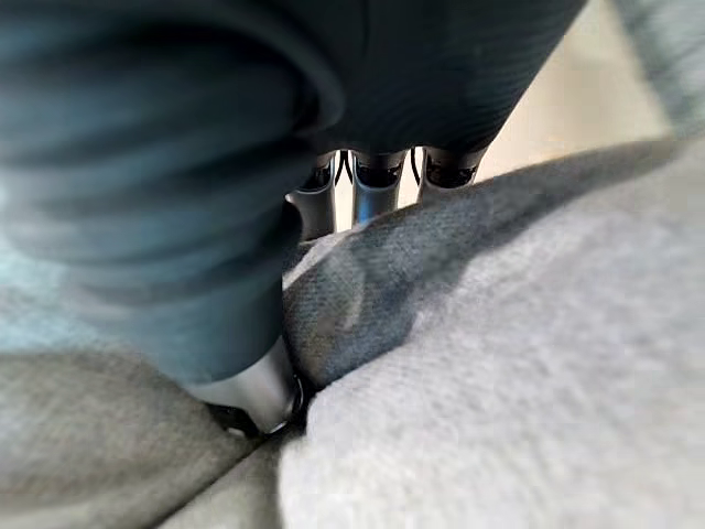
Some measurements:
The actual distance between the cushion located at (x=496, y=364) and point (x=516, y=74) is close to 56 millimeters.
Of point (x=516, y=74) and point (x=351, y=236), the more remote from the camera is point (x=351, y=236).
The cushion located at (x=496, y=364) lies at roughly 53 millimeters from the camera.
